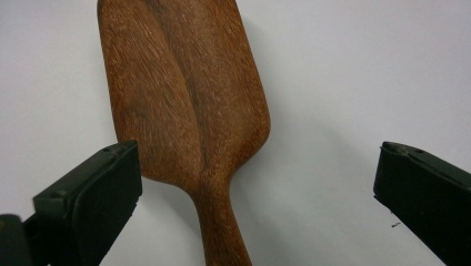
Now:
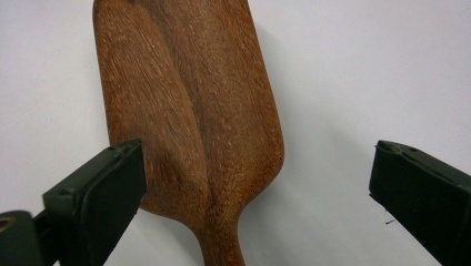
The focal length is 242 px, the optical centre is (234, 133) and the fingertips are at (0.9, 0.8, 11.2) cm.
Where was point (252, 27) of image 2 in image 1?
[238, 15]
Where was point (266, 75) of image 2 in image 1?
[251, 56]
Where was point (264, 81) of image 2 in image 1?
[250, 61]
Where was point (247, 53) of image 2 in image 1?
[233, 37]
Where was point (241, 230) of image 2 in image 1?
[233, 193]
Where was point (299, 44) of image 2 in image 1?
[284, 35]
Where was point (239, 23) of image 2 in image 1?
[226, 12]
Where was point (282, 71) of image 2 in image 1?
[270, 59]
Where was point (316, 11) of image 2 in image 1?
[299, 5]
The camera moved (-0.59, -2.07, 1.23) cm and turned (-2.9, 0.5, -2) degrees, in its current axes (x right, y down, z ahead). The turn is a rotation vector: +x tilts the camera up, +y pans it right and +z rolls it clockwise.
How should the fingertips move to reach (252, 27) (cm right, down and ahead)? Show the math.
Match in image 1: (238, 15)
Lens distortion: small
Corrected for the turn = (238, 15) rotated by (2.9, -0.5, 2) degrees = (240, 0)
Shift in y = 0 - 27 = -27 px
Pixels from centre = 0 - 133 = -133 px
Depth = (focal length · move down - pixels from centre · move ahead) / shift = (242 · (-2.07) - (-133) · 1.23) / (-27) = (-500.94 - (-163.59)) / (-27) = -337.35 / (-27) = 12.5 cm
Right of the camera = (x - centre x) · depth / focal length = (252 - 234) · 12.5 / 242 = 0.9 cm
Down from the camera = (y - centre y) · depth / focal length = (27 - 133) · 12.5 / 242 = -5.5 cm
From the fingertips = (right, down, depth) - fingertips = (0.9, -5.5, 12.5) - (0.9, 0.8, 11.2) = (0.0, -6.3, 1.3) cm
Between the fingers? no
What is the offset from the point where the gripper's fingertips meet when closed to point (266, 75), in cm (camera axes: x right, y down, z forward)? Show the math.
Match in image 1: (251, 56)
Lens distortion: small
Corrected for the turn = (251, 56) rotated by (2.9, -0.5, 2) degrees = (252, 43)
Shift in y = 43 - 75 = -32 px
Pixels from centre = 43 - 133 = -90 px
Depth = (focal length · move down - pixels from centre · move ahead) / shift = (242 · (-2.07) - (-90) · 1.23) / (-32) = (-500.94 - (-110.7)) / (-32) = -390.24 / (-32) = 12.2 cm
Right of the camera = (x - centre x) · depth / focal length = (266 - 234) · 12.2 / 242 = 1.6 cm
Down from the camera = (y - centre y) · depth / focal length = (75 - 133) · 12.2 / 242 = -2.9 cm
From the fingertips = (right, down, depth) - fingertips = (1.6, -2.9, 12.2) - (0.9, 0.8, 11.2) = (0.7, -3.7, 1.0) cm
Between the fingers? no
